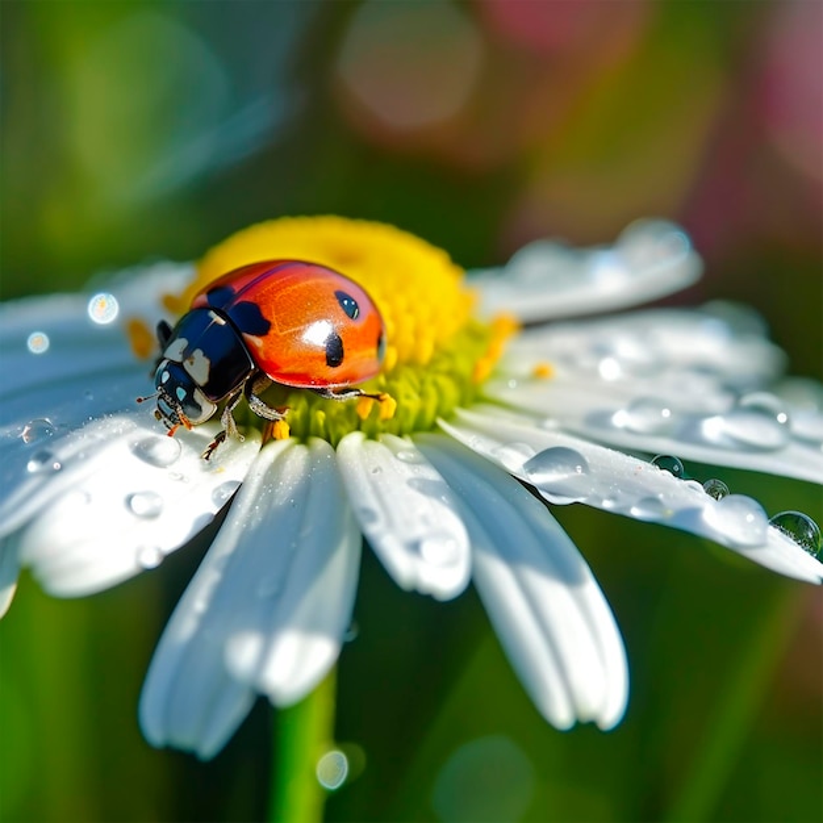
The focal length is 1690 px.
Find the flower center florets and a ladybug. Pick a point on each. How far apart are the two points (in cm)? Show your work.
Flower center florets: pixel (406, 309), depth ~ 6.3 cm
Ladybug: pixel (267, 342), depth ~ 5.5 cm
Difference across the image ~ 0.5 cm
Depth difference = 6.3 - 5.5 = 0.8 cm
Total distance = sqrt(difference across the image**2 + depth difference**2) = sqrt(0.5**2 + 0.8**2) = 0.9 cm
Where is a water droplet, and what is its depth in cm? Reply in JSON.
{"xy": [757, 422], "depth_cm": 5.9}
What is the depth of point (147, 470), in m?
0.05
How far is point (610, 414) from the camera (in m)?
0.06
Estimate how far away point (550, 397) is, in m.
0.06
